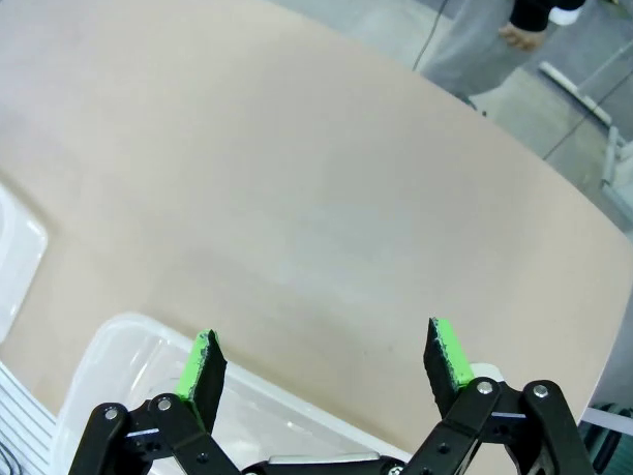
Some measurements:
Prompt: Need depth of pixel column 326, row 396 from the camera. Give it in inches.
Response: Pixel column 326, row 396 is at a depth of 13.7 inches.

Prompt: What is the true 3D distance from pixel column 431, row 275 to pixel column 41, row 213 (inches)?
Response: The real-world distance between pixel column 431, row 275 and pixel column 41, row 213 is approximately 17.8 inches.

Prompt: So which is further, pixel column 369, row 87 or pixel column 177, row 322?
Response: Between pixel column 369, row 87 and pixel column 177, row 322, the greater distance from the camera belongs to pixel column 369, row 87.

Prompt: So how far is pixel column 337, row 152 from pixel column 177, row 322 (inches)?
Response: The direct distance between pixel column 337, row 152 and pixel column 177, row 322 works out to 9.5 inches.

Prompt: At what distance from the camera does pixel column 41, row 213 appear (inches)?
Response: The z-distance from the camera to pixel column 41, row 213 is 14.3 inches.

